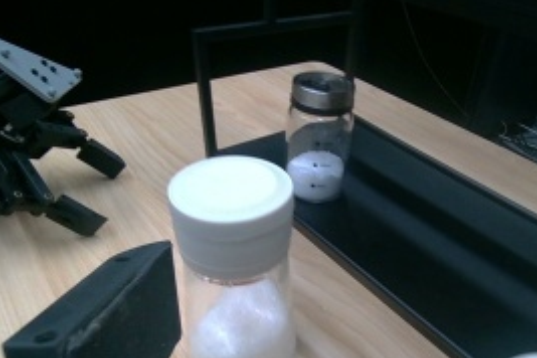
> Hey, how wide's the small metal-lidded jar, in inches? Roughly is fine. Say it as you would aloud. Not visible? Then just say 'null'.
two inches
